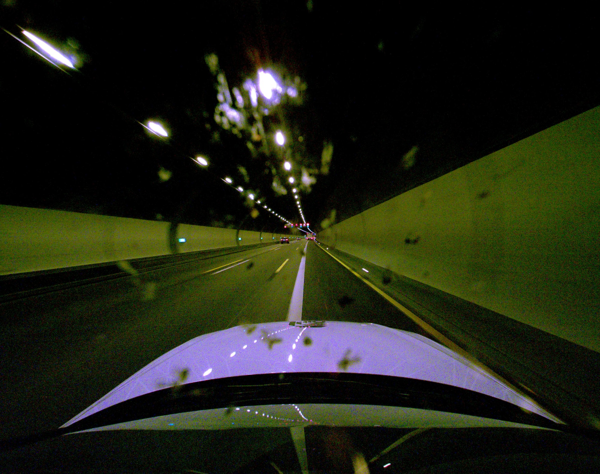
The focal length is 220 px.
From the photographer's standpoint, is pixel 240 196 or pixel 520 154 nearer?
pixel 520 154

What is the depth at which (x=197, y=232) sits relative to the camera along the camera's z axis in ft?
86.8

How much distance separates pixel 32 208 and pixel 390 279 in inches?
632

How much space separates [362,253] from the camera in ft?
47.7

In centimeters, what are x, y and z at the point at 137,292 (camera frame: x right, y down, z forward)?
(-503, 169, 676)

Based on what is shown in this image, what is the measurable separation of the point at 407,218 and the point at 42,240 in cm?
1697

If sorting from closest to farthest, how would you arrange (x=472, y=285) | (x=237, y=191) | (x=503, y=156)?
1. (x=503, y=156)
2. (x=472, y=285)
3. (x=237, y=191)

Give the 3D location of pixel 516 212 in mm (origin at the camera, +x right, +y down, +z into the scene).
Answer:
(3804, -406, 4018)

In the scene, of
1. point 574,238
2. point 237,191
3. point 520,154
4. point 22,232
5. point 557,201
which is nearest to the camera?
point 574,238

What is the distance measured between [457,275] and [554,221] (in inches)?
89.6

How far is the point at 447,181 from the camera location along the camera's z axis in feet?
18.8

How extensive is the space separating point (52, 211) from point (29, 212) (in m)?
0.91

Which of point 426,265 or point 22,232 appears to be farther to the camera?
point 22,232

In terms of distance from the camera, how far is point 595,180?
9.49 ft

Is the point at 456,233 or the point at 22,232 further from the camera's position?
the point at 22,232

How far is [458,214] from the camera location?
550cm

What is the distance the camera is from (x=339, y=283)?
736 cm

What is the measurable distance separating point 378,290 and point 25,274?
49.9 ft

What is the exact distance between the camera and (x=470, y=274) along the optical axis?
499cm

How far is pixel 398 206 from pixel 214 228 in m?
27.4

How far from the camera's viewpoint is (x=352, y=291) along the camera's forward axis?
20.5 ft

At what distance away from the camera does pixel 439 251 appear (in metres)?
6.24

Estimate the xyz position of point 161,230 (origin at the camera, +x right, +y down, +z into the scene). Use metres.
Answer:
(-12.72, -0.43, 20.05)
